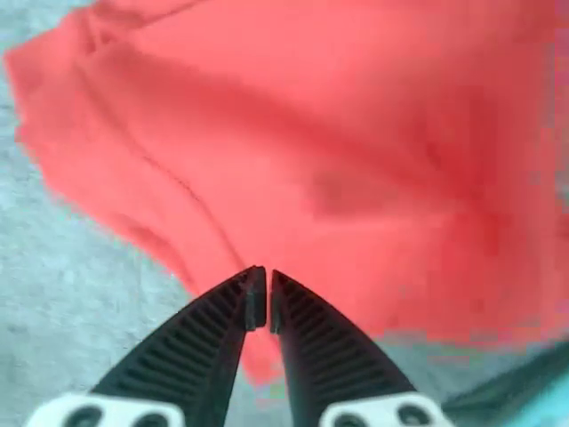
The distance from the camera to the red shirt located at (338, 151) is 16 centimetres.
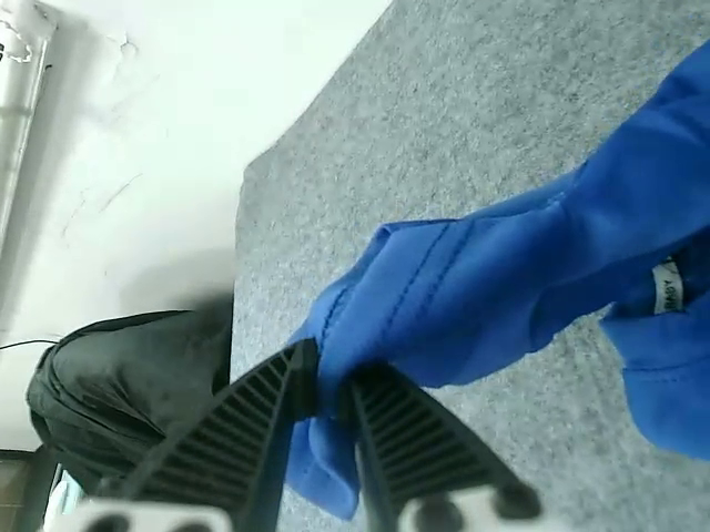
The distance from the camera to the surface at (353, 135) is 45 centimetres.
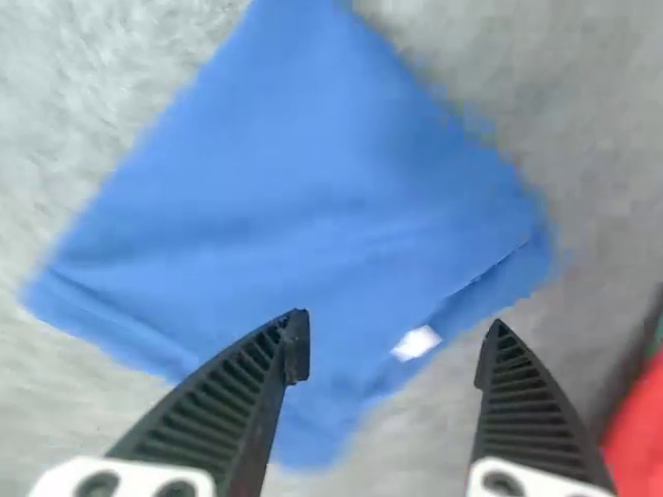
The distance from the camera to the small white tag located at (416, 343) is 22 centimetres.
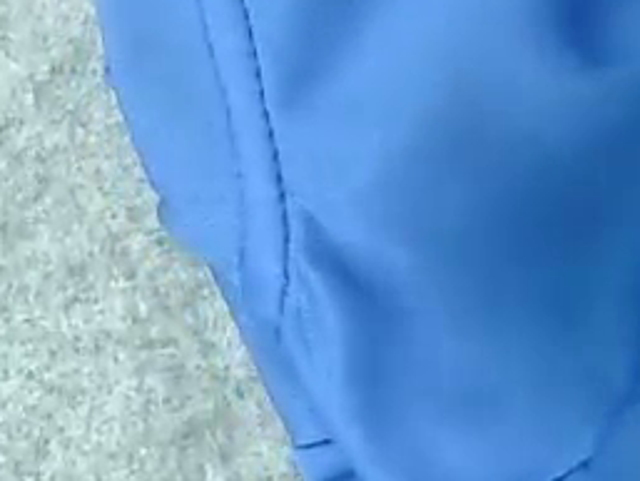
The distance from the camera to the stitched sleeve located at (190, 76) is 21 centimetres.
